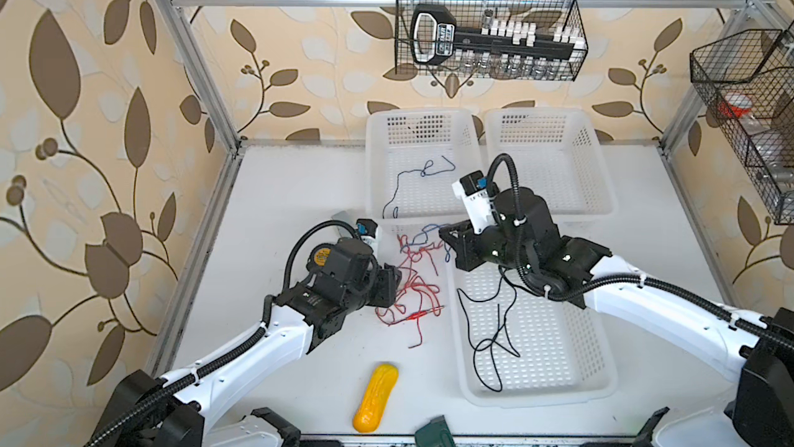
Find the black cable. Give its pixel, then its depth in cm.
(502, 388), 82.2 cm
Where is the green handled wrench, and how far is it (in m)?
(435, 434), 0.775 m
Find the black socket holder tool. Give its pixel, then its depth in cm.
(435, 35), 85.1 cm
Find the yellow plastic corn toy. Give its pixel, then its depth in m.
(381, 385), 0.803 m
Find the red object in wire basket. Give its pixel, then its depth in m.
(739, 104), 0.816 m
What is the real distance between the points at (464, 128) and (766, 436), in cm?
85.1
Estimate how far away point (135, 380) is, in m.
0.442
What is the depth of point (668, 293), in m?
0.506
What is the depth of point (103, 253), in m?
0.792
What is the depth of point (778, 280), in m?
0.885
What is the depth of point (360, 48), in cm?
102.7
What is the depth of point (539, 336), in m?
0.895
